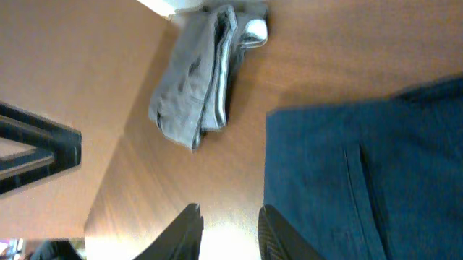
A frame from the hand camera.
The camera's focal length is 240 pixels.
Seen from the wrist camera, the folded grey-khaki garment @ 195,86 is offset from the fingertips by sixty-two millimetres to the left.
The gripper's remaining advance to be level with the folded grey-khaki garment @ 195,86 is three hundred thirty-eight millimetres.
